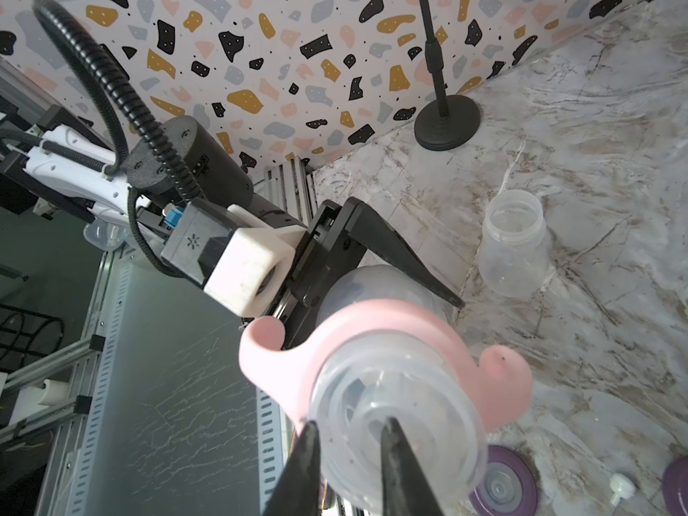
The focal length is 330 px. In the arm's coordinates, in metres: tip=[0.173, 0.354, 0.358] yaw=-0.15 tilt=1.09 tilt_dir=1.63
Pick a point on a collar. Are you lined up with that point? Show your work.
Collar: at (377, 324)
Going straight down, the gripper lands at: (359, 439)
Error right in the image ≈ 0.008 m
Error up in the image ≈ 0.032 m
Image right, in the arm's axes = (cos(yaw), sin(yaw)) = (cos(-0.15), sin(-0.15)) = (0.989, -0.149)
Image up, in the arm's axes = (-sin(yaw), cos(yaw)) = (0.149, 0.989)
Move = error right * image right + error up * image up = 0.008 * (0.989, -0.149) + 0.032 * (0.149, 0.989) = (0.013, 0.030) m
Goal = tip + move = (0.173, 0.354) + (0.013, 0.030) = (0.186, 0.384) m
Distance to move = sqrt(0.013^2 + 0.030^2) = 0.033 m
Lined up (within 0.02 m)? 0.033 >= 0.02, so no
